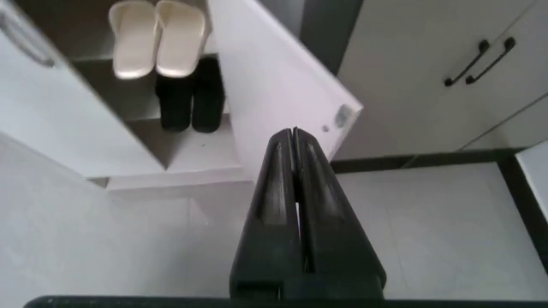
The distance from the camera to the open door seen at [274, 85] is 0.36 m.
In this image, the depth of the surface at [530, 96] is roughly 0.69 m.
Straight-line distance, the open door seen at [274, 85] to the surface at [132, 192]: 0.93 m.
